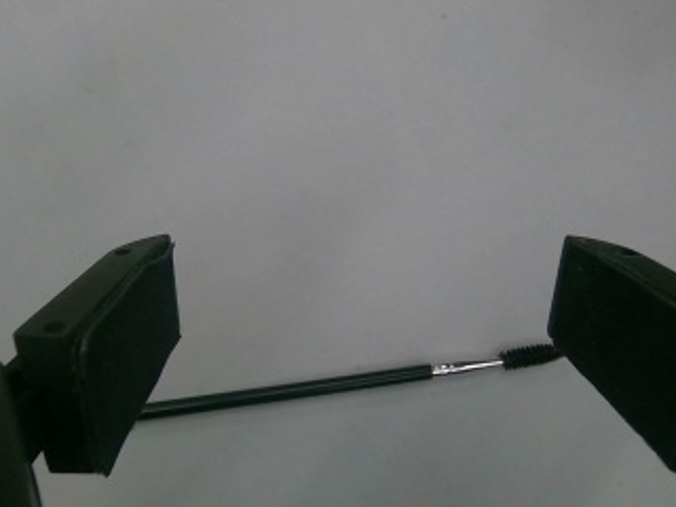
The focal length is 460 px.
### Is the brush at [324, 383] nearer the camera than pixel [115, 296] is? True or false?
False.

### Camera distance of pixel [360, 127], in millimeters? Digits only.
205

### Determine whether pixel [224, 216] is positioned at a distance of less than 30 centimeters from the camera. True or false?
True.

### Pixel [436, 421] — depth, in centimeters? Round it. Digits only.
18

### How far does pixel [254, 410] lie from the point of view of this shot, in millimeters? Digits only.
168

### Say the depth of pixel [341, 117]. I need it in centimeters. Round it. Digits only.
21

